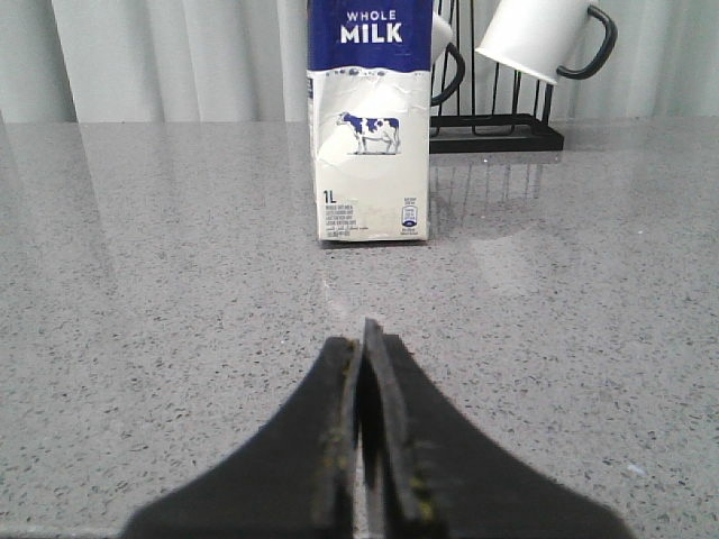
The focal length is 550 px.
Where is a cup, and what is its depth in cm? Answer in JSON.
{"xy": [533, 34], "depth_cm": 51.6}
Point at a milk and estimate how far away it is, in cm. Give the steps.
Position in the image: (367, 73)
Opposite edges: (309, 120), (428, 120)
Size in the image = 428 - 309 = 119 px
Physical size ≈ 7.3 cm
Depth = focal length × physical size / size in the image = 550 × 7.3 / 119 = 33.7 cm
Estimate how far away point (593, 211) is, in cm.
42.5
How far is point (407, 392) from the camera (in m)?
0.091
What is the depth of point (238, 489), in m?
0.063
